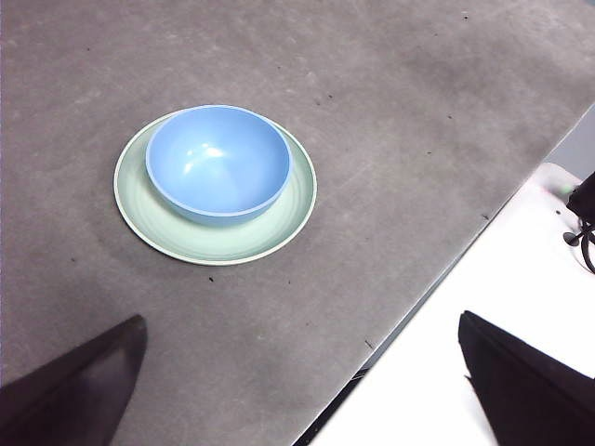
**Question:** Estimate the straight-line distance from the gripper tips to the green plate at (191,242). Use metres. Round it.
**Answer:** 0.30 m

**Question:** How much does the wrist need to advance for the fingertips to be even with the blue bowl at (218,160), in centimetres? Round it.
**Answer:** 35 cm

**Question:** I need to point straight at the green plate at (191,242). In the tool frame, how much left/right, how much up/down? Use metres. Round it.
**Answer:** left: 0.11 m and down: 0.09 m

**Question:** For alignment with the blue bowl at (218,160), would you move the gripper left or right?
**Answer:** left

